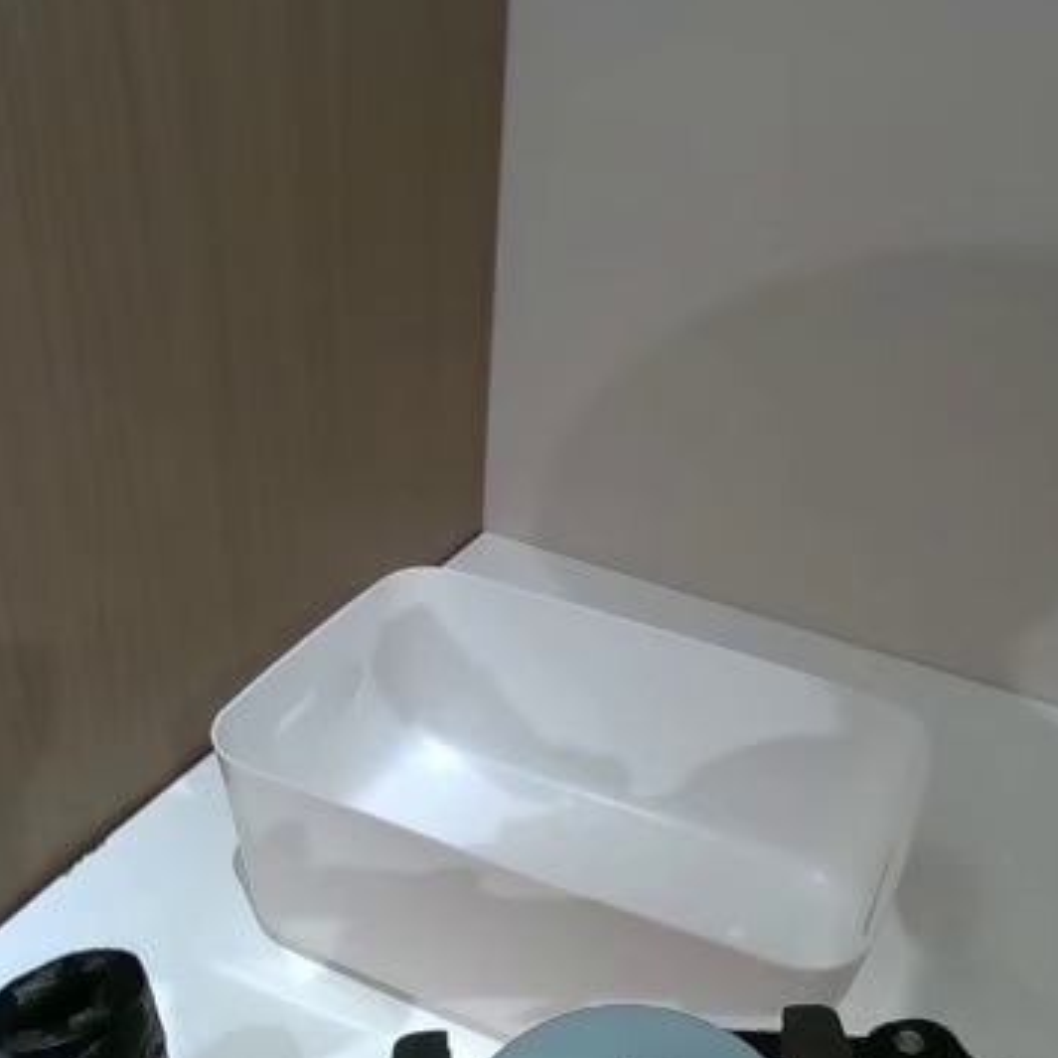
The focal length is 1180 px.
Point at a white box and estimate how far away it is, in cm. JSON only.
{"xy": [517, 803], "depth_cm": 67.1}
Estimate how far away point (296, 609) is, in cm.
72.9
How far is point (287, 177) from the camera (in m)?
0.59
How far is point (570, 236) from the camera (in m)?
0.79
